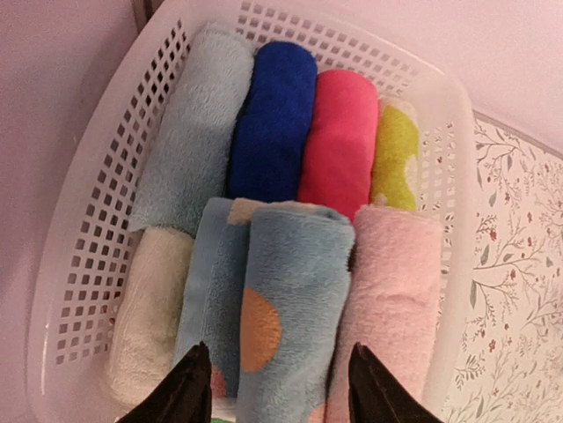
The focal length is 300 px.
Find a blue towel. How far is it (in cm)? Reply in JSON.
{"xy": [276, 116], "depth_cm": 20.4}
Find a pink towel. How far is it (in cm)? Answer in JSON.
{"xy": [340, 140], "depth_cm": 21.5}
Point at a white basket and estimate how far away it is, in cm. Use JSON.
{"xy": [89, 251], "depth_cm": 15.7}
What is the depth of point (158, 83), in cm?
18.9
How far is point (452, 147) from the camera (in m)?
0.215
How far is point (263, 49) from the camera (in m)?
0.221
